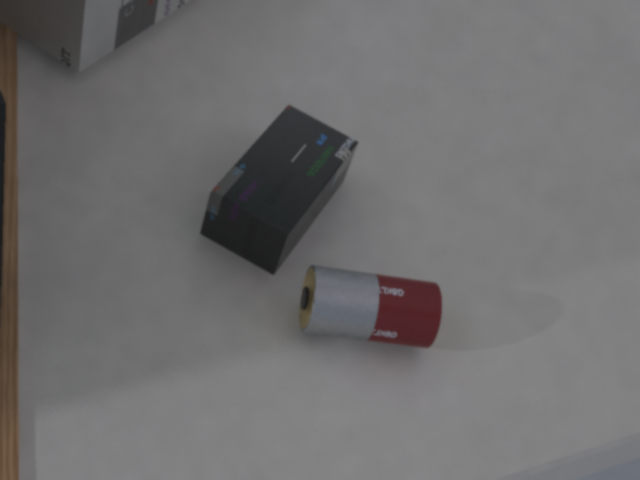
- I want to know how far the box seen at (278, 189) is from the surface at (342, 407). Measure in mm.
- 89 millimeters.
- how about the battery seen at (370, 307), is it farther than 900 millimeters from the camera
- No.
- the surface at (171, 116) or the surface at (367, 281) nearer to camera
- The surface at (367, 281).
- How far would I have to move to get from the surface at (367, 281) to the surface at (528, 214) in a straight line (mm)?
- 121 millimeters.
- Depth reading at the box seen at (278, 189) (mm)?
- 387 millimeters.
